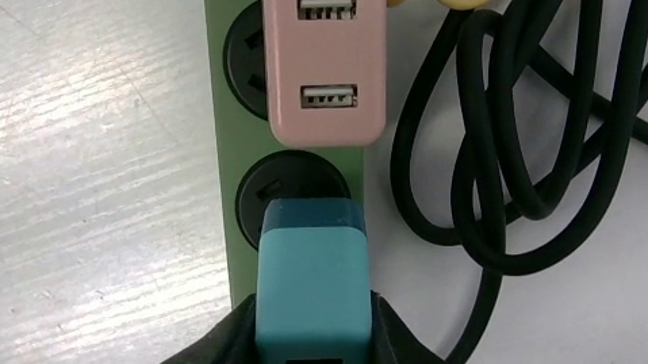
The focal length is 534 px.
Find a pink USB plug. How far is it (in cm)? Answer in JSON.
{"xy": [325, 50], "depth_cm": 11.2}
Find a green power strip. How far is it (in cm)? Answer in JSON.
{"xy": [217, 84], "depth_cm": 15.5}
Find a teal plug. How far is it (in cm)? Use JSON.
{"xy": [314, 321], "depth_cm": 12.1}
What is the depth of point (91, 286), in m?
0.200
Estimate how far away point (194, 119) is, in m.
0.185
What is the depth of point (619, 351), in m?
0.225
